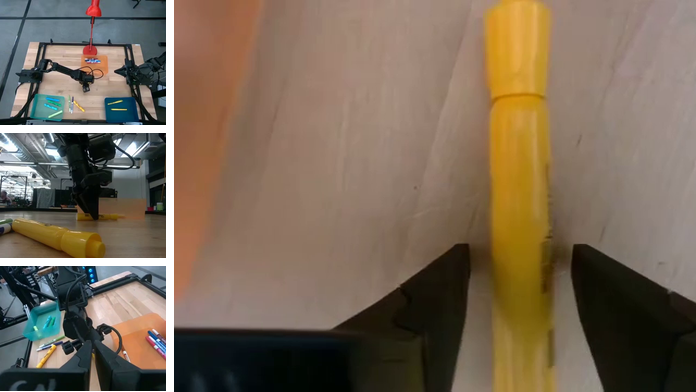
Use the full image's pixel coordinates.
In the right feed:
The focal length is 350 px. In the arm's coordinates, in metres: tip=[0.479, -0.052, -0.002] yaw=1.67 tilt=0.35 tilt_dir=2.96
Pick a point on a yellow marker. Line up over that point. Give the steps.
Yellow marker: at (520, 196)
Where the gripper would land: (509, 261)
Gap right in the picture ≈ -0.001 m
Gap up in the picture ≈ 0.020 m
Picture right, in the arm's axes = (cos(yaw), sin(yaw)) = (cos(1.67), sin(1.67)) = (-0.099, 0.995)
Picture up, in the arm's axes = (-sin(yaw), cos(yaw)) = (-0.995, -0.099)
Move = gap right · picture right + gap up · picture up = -0.001 · (-0.099, 0.995) + 0.020 · (-0.995, -0.099) = (-0.020, -0.003) m
Target = tip + move = (0.479, -0.052) + (-0.020, -0.003) = (0.459, -0.055) m
Length of the move = √((-0.020)² + (-0.003)²) = 0.02022 m
Lined up already (within 0.02 m)? 0.02022 ≥ 0.02, so no
